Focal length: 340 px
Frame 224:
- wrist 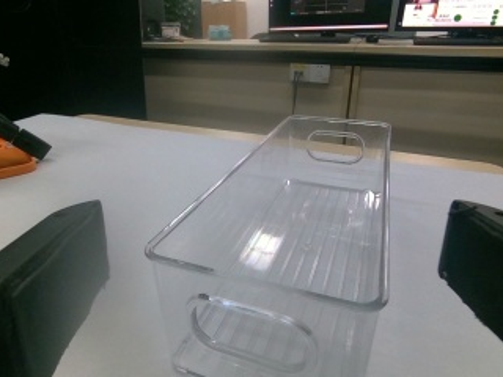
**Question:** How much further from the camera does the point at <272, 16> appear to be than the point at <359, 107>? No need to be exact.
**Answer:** approx. 0.3 metres

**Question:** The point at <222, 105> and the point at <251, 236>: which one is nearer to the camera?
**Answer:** the point at <251, 236>

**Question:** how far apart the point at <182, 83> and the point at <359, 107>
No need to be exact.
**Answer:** approx. 0.9 metres

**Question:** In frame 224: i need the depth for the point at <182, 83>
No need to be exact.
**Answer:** approx. 1.7 metres

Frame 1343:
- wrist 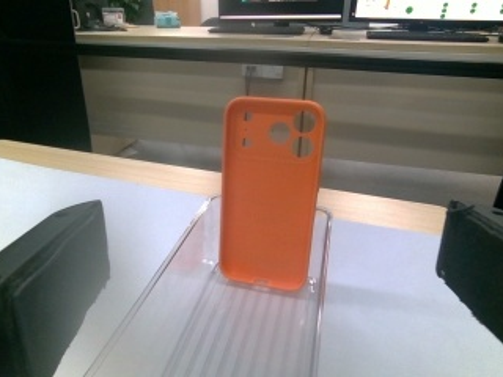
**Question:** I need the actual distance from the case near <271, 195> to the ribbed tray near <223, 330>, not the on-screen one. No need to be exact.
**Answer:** approx. 0.1 metres

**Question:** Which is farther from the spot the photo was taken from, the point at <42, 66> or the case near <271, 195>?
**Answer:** the point at <42, 66>

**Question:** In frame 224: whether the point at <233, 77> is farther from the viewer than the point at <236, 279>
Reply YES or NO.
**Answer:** YES

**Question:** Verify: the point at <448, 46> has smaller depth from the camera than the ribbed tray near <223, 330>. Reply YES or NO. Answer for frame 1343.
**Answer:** NO

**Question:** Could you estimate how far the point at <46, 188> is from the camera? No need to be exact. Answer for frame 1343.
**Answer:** approx. 0.4 metres

